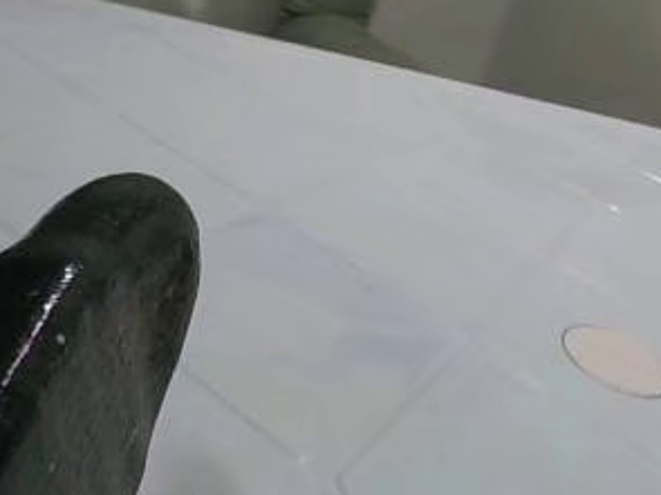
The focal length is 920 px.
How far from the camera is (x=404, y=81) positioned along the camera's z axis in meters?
0.691

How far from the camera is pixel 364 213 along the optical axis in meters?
0.448

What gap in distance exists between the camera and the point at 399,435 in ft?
0.982

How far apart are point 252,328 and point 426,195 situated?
0.618 ft

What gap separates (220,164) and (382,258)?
100mm

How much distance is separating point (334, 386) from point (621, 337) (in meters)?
0.157

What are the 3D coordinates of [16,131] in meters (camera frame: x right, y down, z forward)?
(-0.141, -0.054, 0.424)

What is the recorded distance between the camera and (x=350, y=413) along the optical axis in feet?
0.991

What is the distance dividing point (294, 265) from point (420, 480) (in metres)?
0.125

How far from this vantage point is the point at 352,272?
1.285 feet

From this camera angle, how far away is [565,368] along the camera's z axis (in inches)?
14.46

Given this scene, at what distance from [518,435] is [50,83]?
0.310m

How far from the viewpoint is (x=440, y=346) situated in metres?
0.355

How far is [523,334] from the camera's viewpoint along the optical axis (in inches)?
15.06

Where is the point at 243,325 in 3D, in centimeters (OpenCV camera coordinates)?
(-3.0, 2.7, 33.1)

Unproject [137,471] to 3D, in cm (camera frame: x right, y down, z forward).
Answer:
(-1.8, 2.1, 9.2)

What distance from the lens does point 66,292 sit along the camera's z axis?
7.4 cm

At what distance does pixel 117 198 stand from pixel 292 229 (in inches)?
12.56
